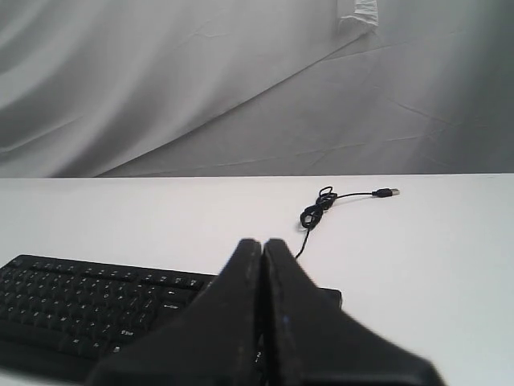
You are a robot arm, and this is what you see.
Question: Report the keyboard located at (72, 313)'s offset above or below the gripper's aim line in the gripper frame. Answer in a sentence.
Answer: That's 20.3 centimeters down, gripper frame.

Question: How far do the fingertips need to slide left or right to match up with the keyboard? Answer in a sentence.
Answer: My estimate is 19.0 centimeters left.

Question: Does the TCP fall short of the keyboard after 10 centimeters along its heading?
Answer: Yes.

